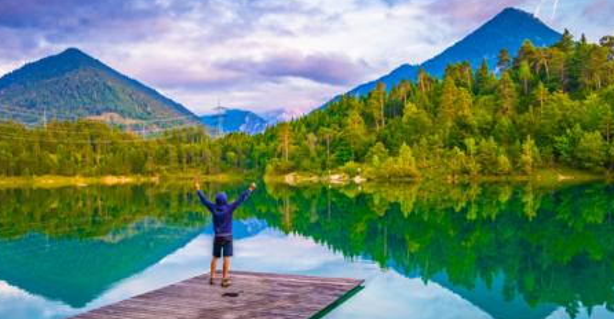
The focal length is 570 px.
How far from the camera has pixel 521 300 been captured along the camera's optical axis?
60.7 feet

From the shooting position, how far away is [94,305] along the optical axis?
17889 millimetres

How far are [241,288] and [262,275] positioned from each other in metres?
2.19

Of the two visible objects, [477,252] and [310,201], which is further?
[310,201]

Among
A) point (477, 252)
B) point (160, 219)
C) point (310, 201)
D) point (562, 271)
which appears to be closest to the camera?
point (562, 271)

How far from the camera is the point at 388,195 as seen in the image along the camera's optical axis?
234ft

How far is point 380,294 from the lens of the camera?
19.3 m

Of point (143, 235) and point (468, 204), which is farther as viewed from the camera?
point (468, 204)

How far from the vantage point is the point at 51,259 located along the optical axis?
28021 mm

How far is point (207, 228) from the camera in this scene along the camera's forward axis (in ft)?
136

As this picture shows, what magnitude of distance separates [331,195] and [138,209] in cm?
2782

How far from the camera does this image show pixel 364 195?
74.0m

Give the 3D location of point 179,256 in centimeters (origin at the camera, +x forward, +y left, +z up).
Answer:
(2900, 665, -505)

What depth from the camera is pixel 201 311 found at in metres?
15.0

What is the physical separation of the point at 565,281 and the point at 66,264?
21588mm

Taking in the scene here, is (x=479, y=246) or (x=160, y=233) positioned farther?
(x=160, y=233)

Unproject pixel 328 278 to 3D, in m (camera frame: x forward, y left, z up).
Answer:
(19.78, -0.71, -4.15)

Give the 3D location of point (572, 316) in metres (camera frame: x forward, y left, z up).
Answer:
(16.35, -7.34, -4.40)

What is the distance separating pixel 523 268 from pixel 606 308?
21.1 ft

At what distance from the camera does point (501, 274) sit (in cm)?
2263

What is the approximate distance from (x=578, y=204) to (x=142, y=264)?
4155 centimetres

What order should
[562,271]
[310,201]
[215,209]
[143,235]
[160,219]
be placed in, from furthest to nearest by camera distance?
1. [310,201]
2. [160,219]
3. [143,235]
4. [562,271]
5. [215,209]

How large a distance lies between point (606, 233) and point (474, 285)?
16.6 m
